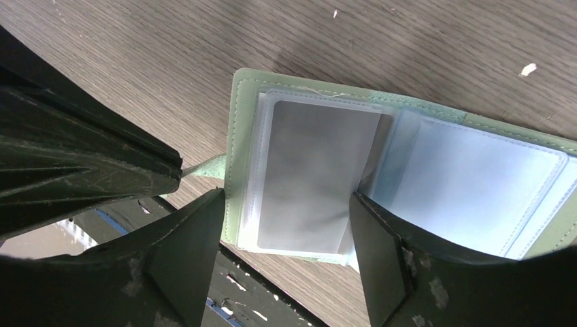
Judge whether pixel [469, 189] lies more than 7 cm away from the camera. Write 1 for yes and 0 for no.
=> 1
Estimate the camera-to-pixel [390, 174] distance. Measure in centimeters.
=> 13.7
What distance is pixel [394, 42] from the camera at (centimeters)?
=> 12.7
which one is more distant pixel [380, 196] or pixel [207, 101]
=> pixel [207, 101]
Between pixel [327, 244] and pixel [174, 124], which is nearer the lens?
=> pixel [327, 244]
